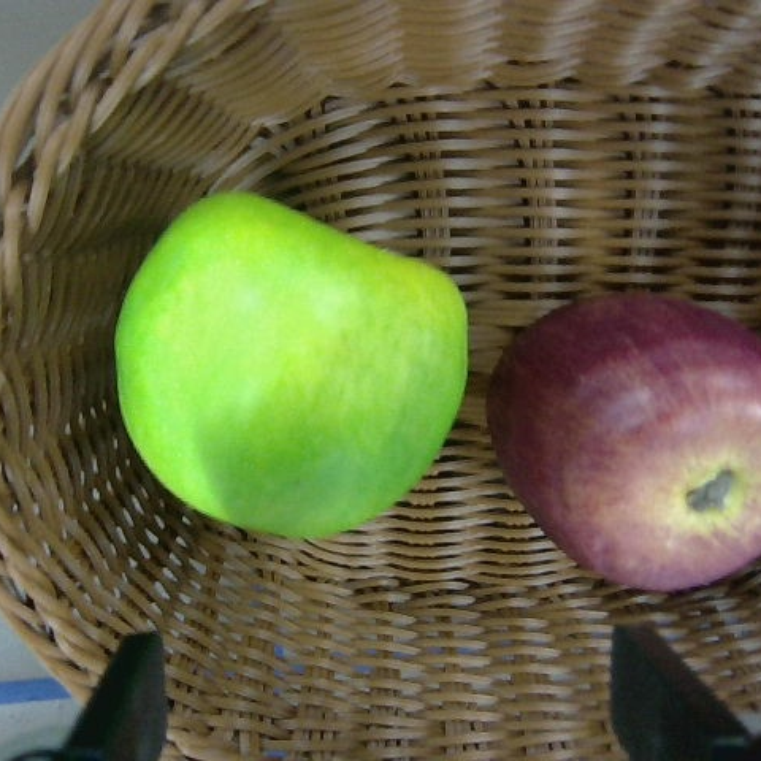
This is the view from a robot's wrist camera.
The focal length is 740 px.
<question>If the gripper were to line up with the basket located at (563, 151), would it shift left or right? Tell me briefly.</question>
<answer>Right, I think.</answer>
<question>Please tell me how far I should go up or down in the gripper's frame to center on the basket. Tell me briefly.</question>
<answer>Move 11.9 cm up.</answer>
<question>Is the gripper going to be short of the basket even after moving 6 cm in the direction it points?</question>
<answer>Yes</answer>
